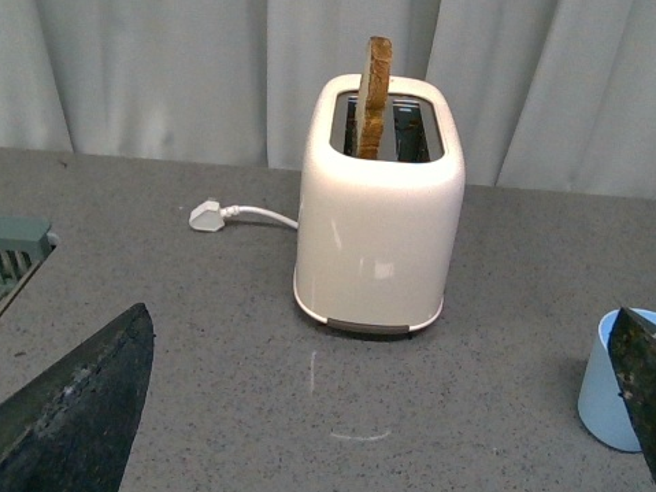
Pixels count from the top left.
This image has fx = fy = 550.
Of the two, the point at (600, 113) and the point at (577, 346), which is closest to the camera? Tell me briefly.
It looks like the point at (577, 346) is nearer.
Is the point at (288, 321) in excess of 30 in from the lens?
no
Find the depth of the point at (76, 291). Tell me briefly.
Around 20.2 in.
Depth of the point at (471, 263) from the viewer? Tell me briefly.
Around 22.9 in.
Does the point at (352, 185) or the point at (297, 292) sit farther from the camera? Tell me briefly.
The point at (297, 292) is the farther one.
